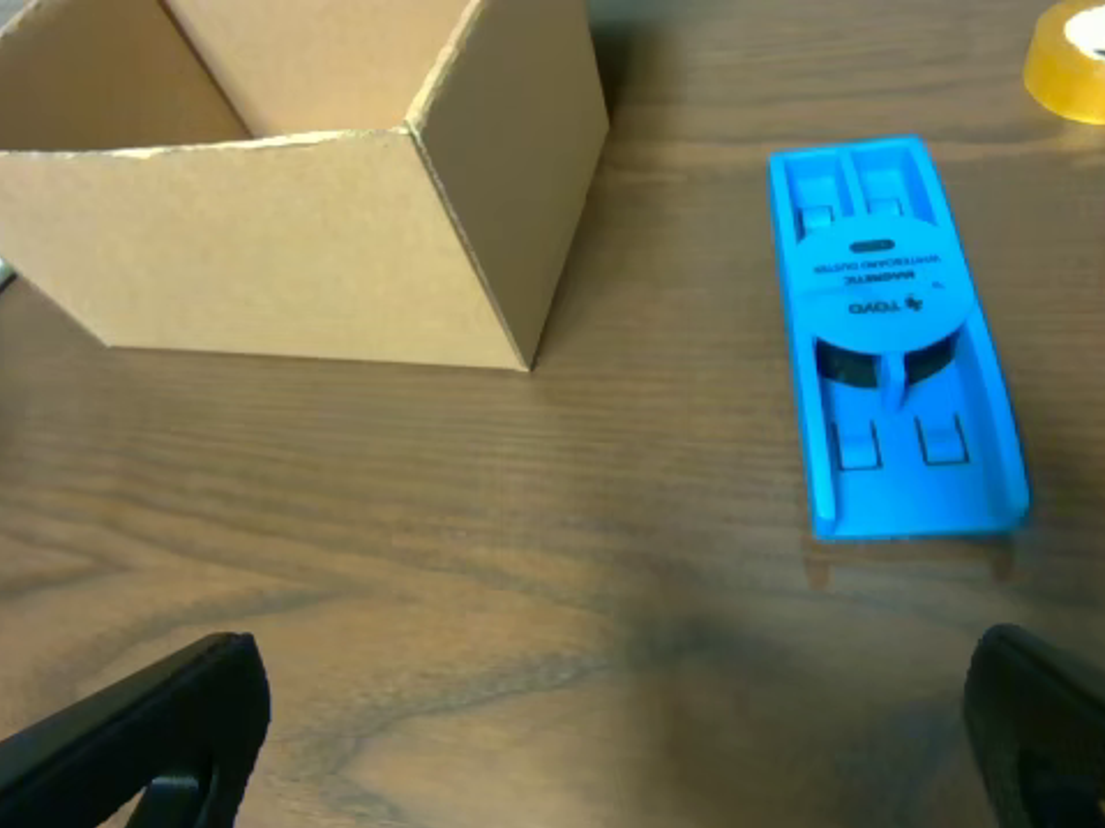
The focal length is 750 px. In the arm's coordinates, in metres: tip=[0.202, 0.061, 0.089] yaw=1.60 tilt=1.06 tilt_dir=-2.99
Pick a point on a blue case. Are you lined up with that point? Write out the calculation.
Blue case: pixel (914, 460)
Where the gripper would land, going straight down: (697, 804)
Gap right in the picture ≈ 0.065 m
Gap up in the picture ≈ 0.082 m
Picture right, in the arm's axes = (cos(yaw), sin(yaw)) = (cos(1.60), sin(1.60)) = (-0.029, 1.000)
Picture up, in the arm's axes = (-sin(yaw), cos(yaw)) = (-1.000, -0.029)
Move = gap right · picture right + gap up · picture up = 0.065 · (-0.029, 1.000) + 0.082 · (-1.000, -0.029) = (-0.084, 0.063) m
Goal = tip + move = (0.202, 0.061) + (-0.084, 0.063) = (0.118, 0.124) m
Length of the move = √((-0.084)² + 0.063²) = 0.105 m
Lined up (within 0.02 m)? 0.105 ≥ 0.02, so no
